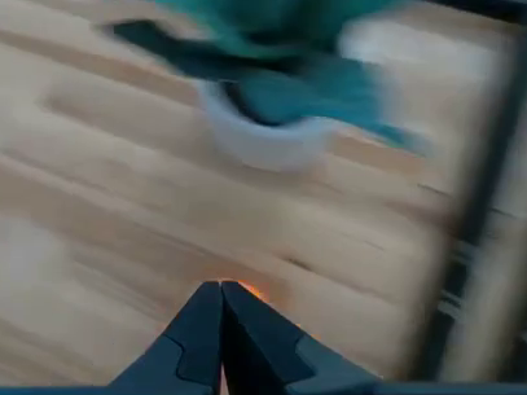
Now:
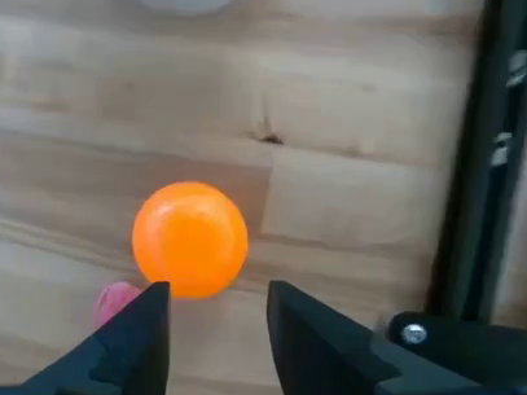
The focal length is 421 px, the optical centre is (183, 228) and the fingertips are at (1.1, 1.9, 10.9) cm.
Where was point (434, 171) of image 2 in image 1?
[410, 312]
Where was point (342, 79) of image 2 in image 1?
[353, 234]
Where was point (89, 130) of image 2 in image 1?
[175, 228]
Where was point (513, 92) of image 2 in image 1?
[455, 265]
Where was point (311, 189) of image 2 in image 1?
[319, 303]
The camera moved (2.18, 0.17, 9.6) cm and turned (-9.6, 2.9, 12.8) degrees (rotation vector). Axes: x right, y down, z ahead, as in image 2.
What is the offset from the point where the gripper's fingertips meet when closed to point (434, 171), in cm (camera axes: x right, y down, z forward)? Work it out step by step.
Same point in image 1: (410, 312)
Lens distortion: small
With the camera's turn undone = (410, 312) rotated by (9.6, -2.9, -12.8) degrees = (386, 192)
Shift in x = 386 - 434 = -48 px
Pixels from centre = 386 - 183 = 203 px
Depth = (focal length · move right - pixels from centre · move ahead) / shift = (421 · 2.18 - 203 · 9.6) / (-48) = (917.78 - 1948.8) / (-48) = -1031.02 / (-48) = 21.5 cm
Right of the camera = (x - centre x) · depth / focal length = (434 - 183) · 21.5 / 421 = 12.8 cm
Down from the camera = (y - centre y) · depth / focal length = (171 - 228) · 21.5 / 421 = -2.9 cm
Offset = (right, down, depth) - fingertips = (12.8, -2.9, 21.5) - (1.1, 1.9, 10.9) = (11.7, -4.8, 10.6) cm
If I closed now, would that point be between the fingertips? no
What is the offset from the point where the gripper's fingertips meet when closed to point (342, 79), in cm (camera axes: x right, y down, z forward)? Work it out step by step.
Same point in image 1: (353, 234)
Lens distortion: small
With the camera's turn undone = (353, 234) rotated by (9.6, -2.9, -12.8) degrees = (321, 128)
Shift in y = 128 - 79 = 49 px
Pixels from centre = 128 - 228 = -100 px
Depth = (focal length · move down - pixels from centre · move ahead) / shift = (421 · 0.17 - (-100) · 9.6) / 49 = (71.57 - (-960)) / 49 = 1031.57 / 49 = 21.1 cm
Right of the camera = (x - centre x) · depth / focal length = (342 - 183) · 21.1 / 421 = 8.0 cm
Down from the camera = (y - centre y) · depth / focal length = (79 - 228) · 21.1 / 421 = -7.5 cm
Offset = (right, down, depth) - fingertips = (8.0, -7.5, 21.1) - (1.1, 1.9, 10.9) = (6.9, -9.4, 10.2) cm
If I closed now, would that point be between the fingertips? no
